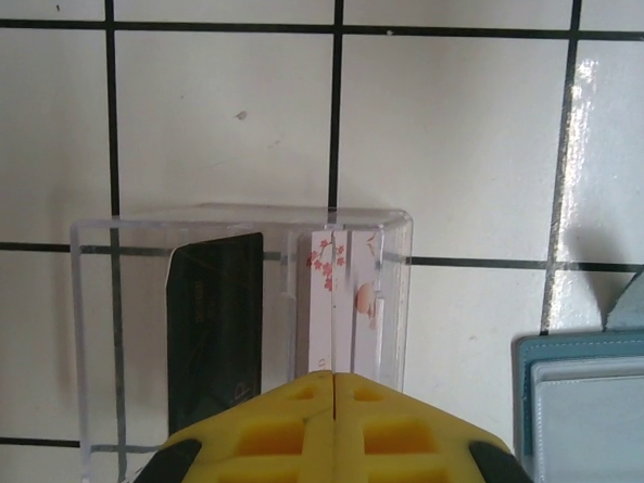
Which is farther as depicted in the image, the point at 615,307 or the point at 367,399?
the point at 615,307

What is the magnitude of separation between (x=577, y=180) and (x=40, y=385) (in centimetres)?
27.2

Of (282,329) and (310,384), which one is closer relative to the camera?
(310,384)

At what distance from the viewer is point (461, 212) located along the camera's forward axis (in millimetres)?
192

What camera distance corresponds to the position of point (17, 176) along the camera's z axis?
198mm

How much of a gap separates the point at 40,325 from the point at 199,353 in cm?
11.1

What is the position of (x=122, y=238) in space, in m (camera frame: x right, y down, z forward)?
(-0.093, -0.002, 0.200)

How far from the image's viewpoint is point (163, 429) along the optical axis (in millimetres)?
212

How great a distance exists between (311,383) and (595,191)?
0.17 m

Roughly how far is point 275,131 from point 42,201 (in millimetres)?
113

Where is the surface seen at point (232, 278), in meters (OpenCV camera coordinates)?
(-0.033, 0.014, 0.162)

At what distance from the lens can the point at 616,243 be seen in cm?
19.1

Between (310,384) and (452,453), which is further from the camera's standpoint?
(310,384)

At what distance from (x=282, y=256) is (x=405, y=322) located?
65 millimetres

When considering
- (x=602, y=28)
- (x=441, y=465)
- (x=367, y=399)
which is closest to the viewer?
(x=441, y=465)

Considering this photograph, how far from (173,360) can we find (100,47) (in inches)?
5.63

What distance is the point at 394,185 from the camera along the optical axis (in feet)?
0.63

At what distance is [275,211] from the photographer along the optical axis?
19.4 cm

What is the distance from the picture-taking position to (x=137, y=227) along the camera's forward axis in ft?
0.65

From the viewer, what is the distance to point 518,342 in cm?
19.8

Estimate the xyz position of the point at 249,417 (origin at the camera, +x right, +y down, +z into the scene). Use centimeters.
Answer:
(-1.2, 2.9, 7.1)

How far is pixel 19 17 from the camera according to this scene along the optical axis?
18.8 centimetres

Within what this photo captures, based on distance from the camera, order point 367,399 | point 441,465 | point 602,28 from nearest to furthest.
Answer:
point 441,465
point 367,399
point 602,28
